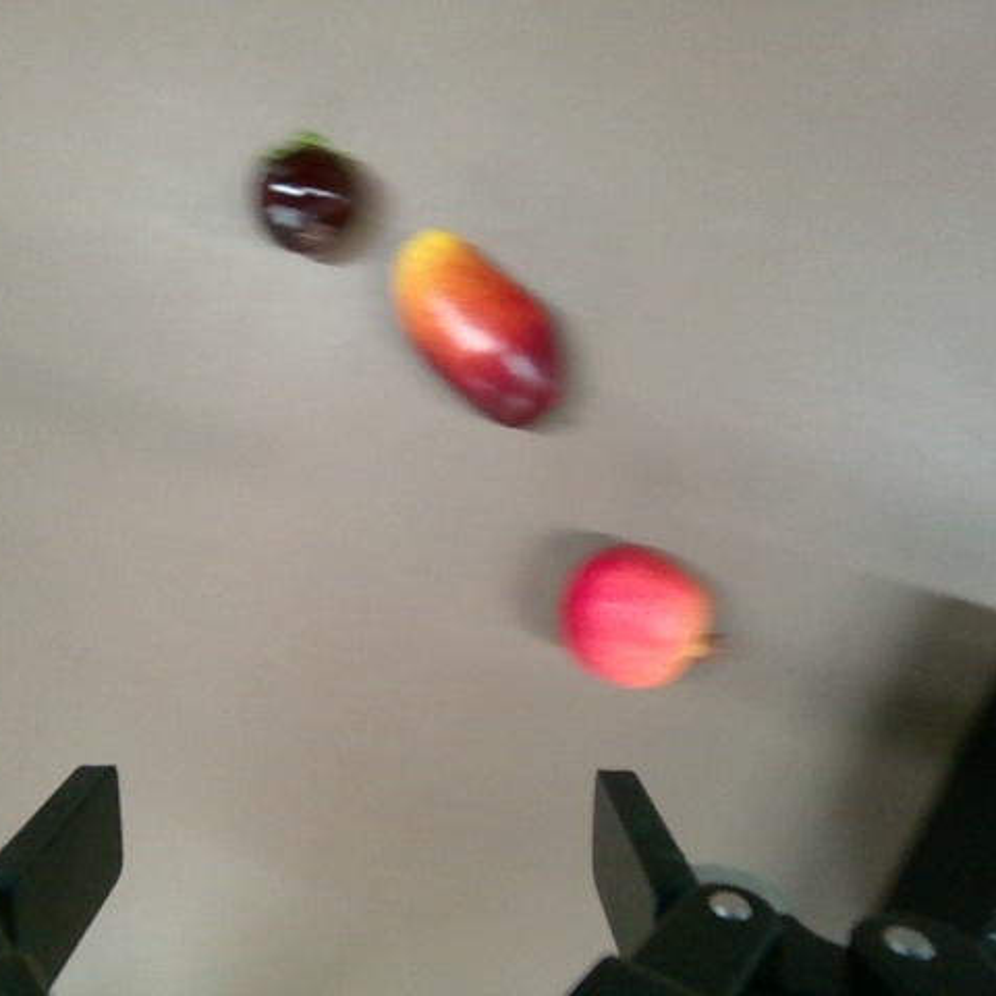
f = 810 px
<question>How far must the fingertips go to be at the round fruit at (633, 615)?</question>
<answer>29.1 cm</answer>
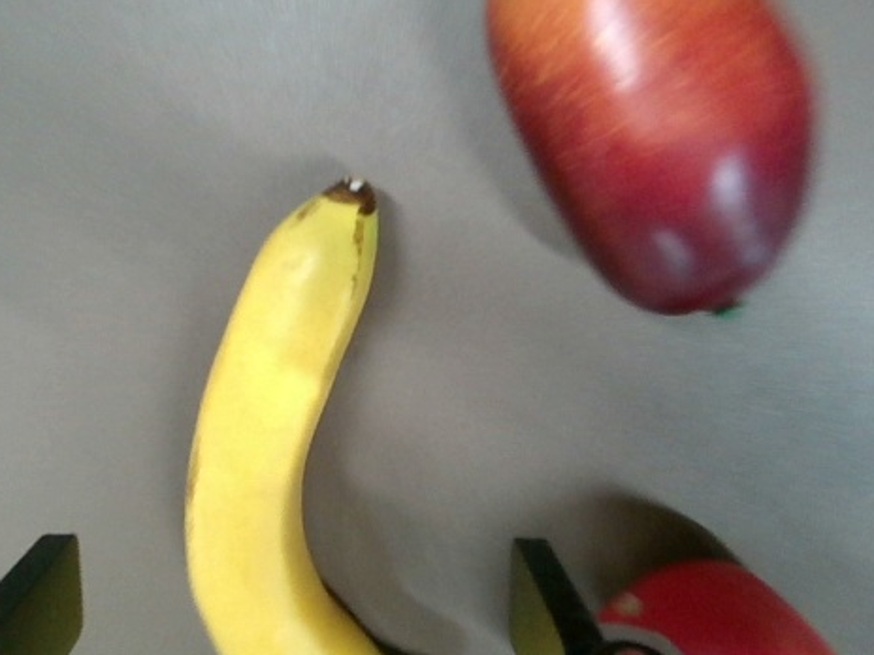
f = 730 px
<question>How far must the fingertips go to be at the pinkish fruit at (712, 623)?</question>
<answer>12.2 cm</answer>
